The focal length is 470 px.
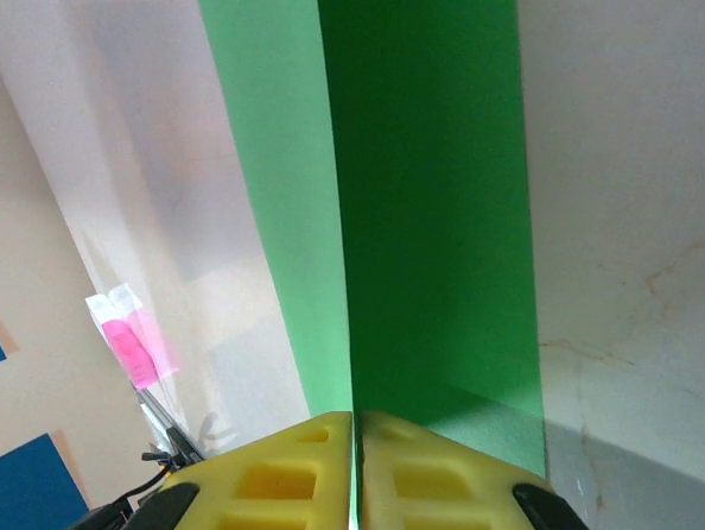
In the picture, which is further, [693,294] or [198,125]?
[198,125]

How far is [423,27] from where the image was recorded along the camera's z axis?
0.080 m

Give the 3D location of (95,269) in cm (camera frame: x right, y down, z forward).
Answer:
(-30.7, 0.5, 55.2)

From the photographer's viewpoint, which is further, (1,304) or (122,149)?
(1,304)

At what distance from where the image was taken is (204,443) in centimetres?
43.2

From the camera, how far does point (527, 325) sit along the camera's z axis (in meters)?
0.088

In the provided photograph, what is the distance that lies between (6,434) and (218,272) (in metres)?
0.617

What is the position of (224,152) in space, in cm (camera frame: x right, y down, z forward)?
(-4.5, -3.9, 16.3)

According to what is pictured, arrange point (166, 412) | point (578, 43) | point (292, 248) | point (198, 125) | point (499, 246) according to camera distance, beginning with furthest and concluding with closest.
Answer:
point (166, 412) → point (198, 125) → point (292, 248) → point (499, 246) → point (578, 43)

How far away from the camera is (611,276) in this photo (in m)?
0.073

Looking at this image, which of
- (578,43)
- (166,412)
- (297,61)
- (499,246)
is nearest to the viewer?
(578,43)

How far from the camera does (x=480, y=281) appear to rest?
9.1 cm

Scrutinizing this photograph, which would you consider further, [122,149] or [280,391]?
[122,149]

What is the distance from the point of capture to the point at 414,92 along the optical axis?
0.278ft

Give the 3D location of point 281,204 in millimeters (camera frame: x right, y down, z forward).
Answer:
(-22, -18, 144)

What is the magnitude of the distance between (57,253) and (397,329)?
2.195ft

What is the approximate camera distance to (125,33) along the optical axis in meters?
0.194

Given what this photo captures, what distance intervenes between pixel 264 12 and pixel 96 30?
0.153 meters

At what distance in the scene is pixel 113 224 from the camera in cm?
36.9

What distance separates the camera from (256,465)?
7.0 cm

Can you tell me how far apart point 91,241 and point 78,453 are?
1.247 feet

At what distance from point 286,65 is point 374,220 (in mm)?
47

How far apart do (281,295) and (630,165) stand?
126mm
